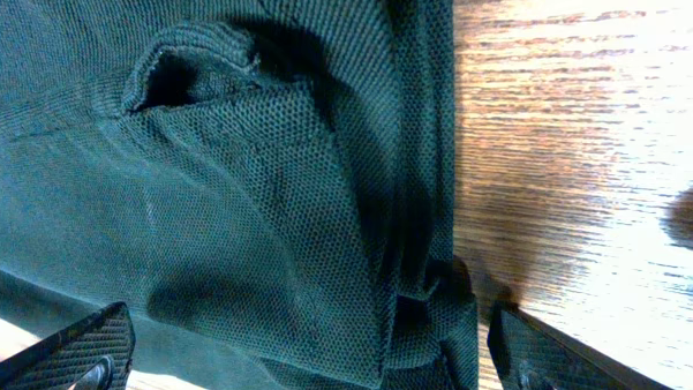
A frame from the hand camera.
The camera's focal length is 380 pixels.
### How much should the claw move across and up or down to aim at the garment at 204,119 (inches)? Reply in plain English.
To aim the arm at the garment at 204,119, jog it 0.9 inches left and 2.1 inches up.

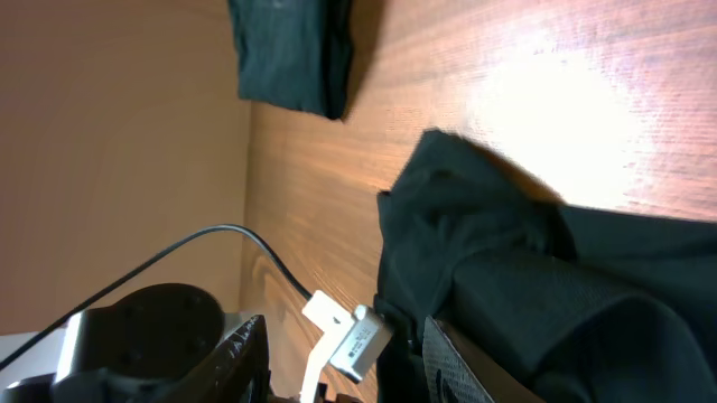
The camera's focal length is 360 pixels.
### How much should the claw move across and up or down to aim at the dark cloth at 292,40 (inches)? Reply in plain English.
To aim the arm at the dark cloth at 292,40, jog it 2.7 inches left and 2.6 inches up.

